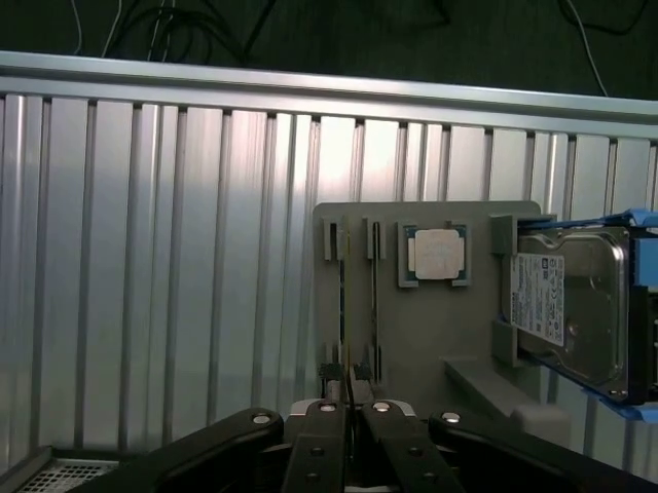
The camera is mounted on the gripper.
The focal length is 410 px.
<question>camera to the square silvery processor located at (437, 255) distance pls</question>
<answer>13.8 in</answer>
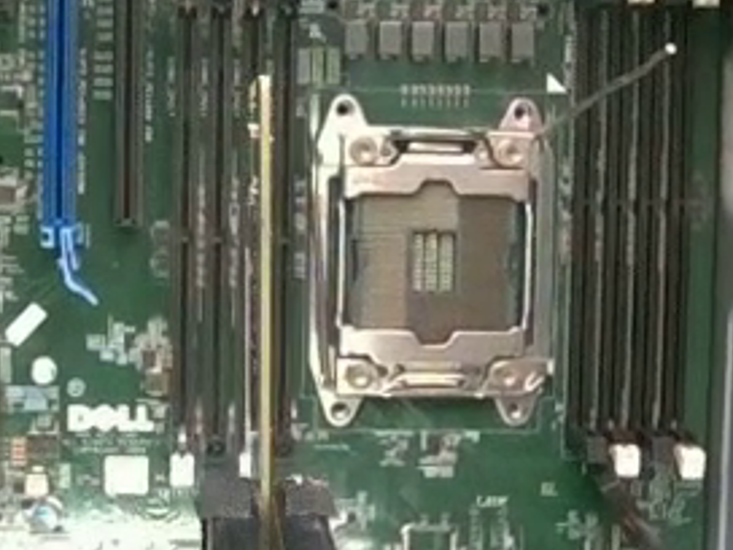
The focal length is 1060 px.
<question>camera to the spot at (25, 217) distance pls</question>
<answer>12.5 in</answer>
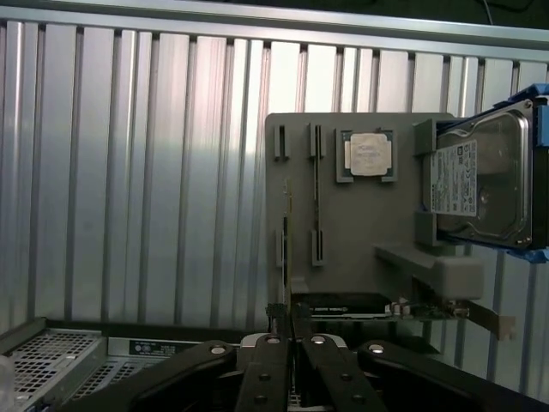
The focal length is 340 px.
<question>camera to the spot at (171, 243) distance pls</question>
<answer>14.4 in</answer>
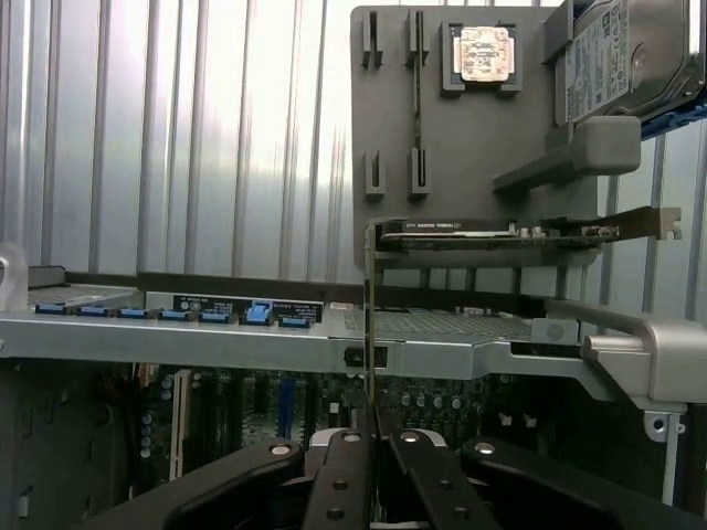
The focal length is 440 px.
<question>camera to the spot at (440, 457) distance pls</question>
<answer>3.8 in</answer>
